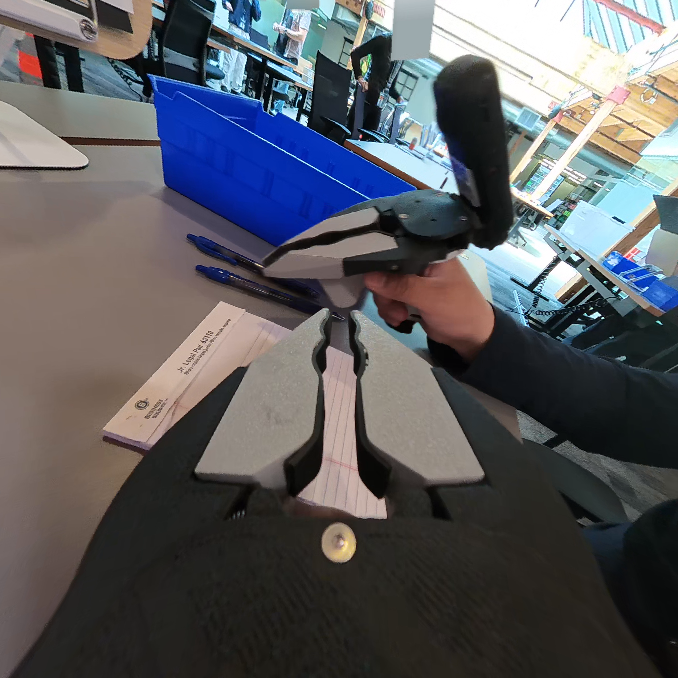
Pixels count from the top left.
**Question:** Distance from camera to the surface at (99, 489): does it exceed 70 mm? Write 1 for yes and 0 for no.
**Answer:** 1

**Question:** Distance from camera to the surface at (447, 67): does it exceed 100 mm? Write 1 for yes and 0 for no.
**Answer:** 1

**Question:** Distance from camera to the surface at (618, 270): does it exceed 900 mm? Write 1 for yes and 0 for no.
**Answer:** 1

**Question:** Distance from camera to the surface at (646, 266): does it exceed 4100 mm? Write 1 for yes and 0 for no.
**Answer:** 0

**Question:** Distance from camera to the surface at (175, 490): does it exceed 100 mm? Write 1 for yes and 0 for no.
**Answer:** 0

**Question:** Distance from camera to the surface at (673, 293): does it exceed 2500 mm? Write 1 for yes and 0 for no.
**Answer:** 0

